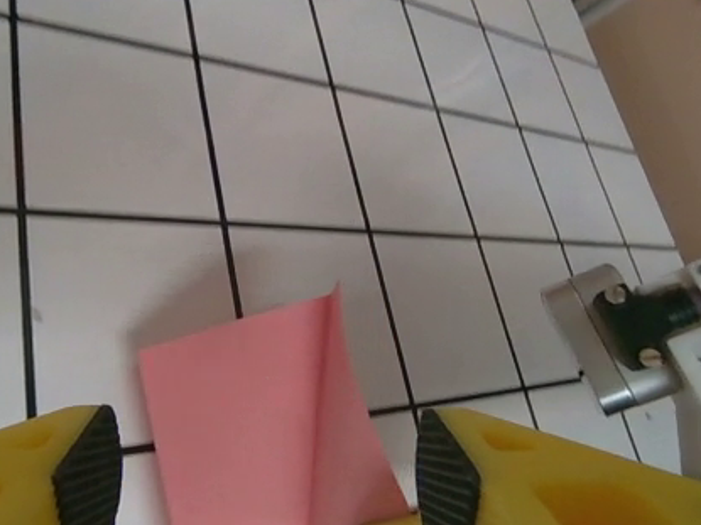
the paper at <271, 460> offset from gripper (L/R): right by 0.1 inches
hand-cam up/down offset from the tool axis to the paper at <271, 460>: down by 5.0 inches
